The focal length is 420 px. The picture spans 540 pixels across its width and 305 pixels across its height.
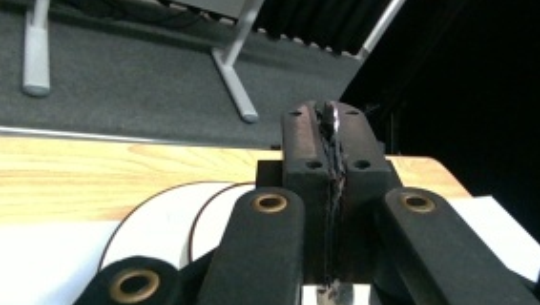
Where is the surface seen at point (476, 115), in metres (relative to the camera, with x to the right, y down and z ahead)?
(0.658, -0.119, 1.296)

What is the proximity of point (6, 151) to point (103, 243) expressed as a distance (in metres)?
0.110

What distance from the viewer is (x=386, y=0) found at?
2.482m

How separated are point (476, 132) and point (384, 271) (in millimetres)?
1373

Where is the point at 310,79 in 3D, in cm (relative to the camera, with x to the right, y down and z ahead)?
(21.3, -39.1, 217.6)

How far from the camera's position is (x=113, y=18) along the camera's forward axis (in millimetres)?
1721

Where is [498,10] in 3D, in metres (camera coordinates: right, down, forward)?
(0.715, -0.443, 1.242)

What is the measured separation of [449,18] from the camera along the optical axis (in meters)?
1.285

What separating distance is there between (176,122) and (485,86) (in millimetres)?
1006

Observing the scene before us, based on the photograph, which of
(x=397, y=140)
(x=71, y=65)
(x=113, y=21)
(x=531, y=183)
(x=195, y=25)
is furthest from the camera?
(x=195, y=25)

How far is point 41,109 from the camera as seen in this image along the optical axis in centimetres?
117.1

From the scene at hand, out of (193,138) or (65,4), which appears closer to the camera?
(193,138)

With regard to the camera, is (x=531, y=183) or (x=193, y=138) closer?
(x=531, y=183)

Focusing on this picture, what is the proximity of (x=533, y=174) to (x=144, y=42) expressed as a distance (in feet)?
4.781

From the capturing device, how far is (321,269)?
0.088 m

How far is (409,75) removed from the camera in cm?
140.2

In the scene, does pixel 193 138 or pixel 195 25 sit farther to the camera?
pixel 195 25

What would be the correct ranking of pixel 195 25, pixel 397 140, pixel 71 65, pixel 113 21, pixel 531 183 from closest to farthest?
pixel 531 183, pixel 71 65, pixel 397 140, pixel 113 21, pixel 195 25

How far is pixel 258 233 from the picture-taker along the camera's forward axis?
6.7cm

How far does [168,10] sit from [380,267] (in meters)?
2.126

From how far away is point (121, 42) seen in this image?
5.267ft

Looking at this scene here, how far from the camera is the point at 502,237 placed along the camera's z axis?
504 mm

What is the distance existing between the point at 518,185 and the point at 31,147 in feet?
4.058
